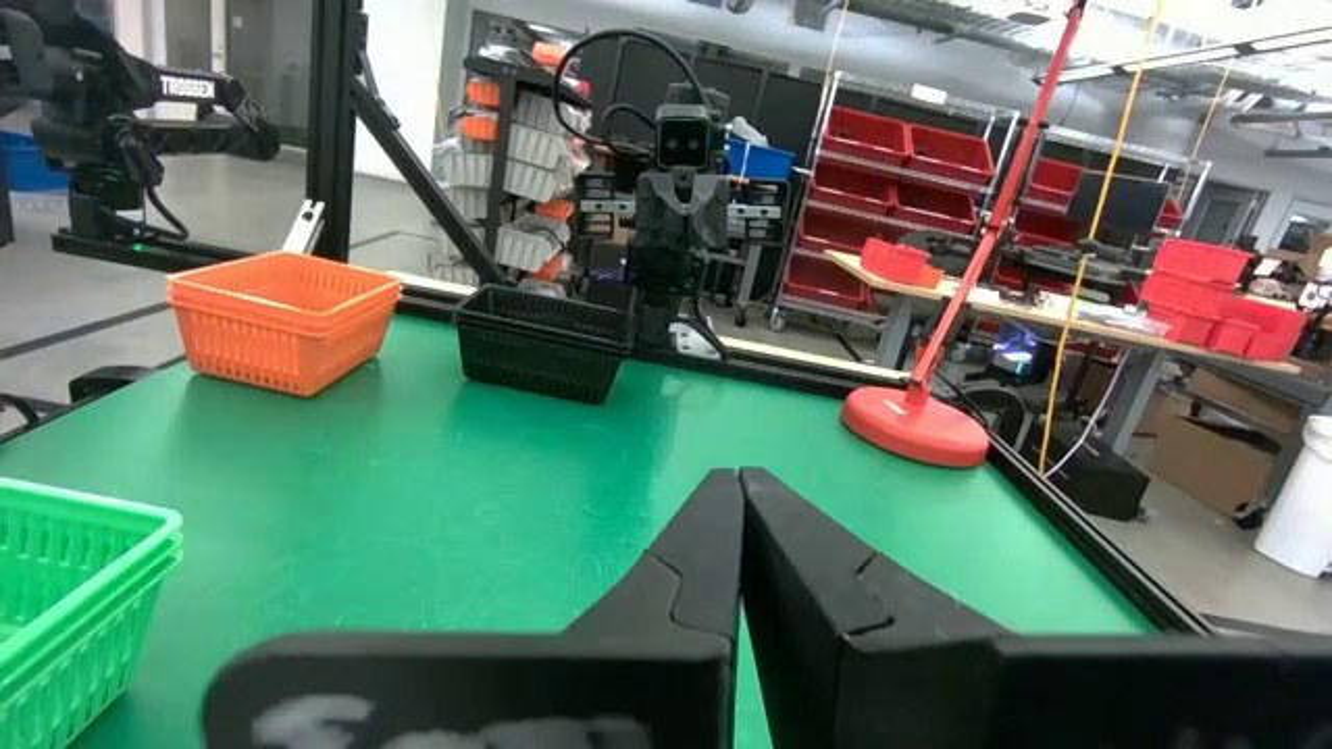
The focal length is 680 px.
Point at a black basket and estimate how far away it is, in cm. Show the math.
Position in the image: (544, 344)
Edge pixels: (458, 327), (621, 359)
Size in pixels = √((621 - 458)² + (359 - 327)²) = 166 px
True size ≈ 13.7 cm
Distance = focal length · true size / size in pixels = 680 · 13.7 / 166 = 56.1 cm
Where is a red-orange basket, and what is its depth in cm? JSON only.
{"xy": [284, 313], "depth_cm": 45.0}
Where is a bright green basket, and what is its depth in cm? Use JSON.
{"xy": [90, 548], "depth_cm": 22.7}
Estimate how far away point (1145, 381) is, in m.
2.60
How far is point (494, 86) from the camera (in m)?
2.39
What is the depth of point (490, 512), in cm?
40.0
